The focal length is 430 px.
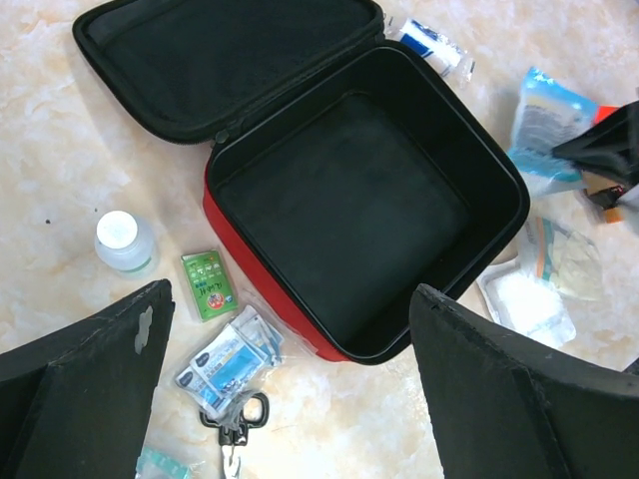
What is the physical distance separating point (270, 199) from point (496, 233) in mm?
221

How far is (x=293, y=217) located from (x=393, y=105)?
17.1 centimetres

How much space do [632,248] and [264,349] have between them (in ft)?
1.568

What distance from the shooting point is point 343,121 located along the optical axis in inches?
18.88

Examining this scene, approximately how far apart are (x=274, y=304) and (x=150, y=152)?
7.74 inches

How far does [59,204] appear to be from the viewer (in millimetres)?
385

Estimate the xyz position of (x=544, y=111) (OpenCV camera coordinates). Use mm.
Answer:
(262, -150, 522)

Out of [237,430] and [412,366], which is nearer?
[237,430]

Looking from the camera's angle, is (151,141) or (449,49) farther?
(449,49)

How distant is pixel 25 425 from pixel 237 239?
0.291 m

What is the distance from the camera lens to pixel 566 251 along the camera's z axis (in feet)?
1.681

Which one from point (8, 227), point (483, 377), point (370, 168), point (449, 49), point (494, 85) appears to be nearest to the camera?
point (483, 377)

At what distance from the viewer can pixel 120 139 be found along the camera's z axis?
41.5 centimetres

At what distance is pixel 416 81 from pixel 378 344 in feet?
0.858

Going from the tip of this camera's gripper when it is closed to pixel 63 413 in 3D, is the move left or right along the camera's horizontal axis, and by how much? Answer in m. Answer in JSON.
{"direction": "left", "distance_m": 0.035}

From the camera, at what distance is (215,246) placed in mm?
417

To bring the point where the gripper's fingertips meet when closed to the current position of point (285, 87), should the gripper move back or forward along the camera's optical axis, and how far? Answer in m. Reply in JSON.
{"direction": "forward", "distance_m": 0.223}

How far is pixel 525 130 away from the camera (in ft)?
1.675

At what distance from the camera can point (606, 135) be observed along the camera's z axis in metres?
0.438

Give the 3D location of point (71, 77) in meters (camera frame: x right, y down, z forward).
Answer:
(-0.251, -0.164, 0.415)

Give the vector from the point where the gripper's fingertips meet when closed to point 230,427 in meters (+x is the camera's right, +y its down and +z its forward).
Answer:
(-0.067, 0.146, 0.224)

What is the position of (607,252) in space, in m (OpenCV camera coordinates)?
(0.350, 0.016, 0.550)

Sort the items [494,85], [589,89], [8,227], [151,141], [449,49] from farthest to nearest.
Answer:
[589,89]
[494,85]
[449,49]
[151,141]
[8,227]

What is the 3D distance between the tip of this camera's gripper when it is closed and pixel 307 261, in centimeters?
28.3

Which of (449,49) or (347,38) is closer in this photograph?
(347,38)

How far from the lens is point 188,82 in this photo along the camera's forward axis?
14.53 inches

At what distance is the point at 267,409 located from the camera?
39.4cm
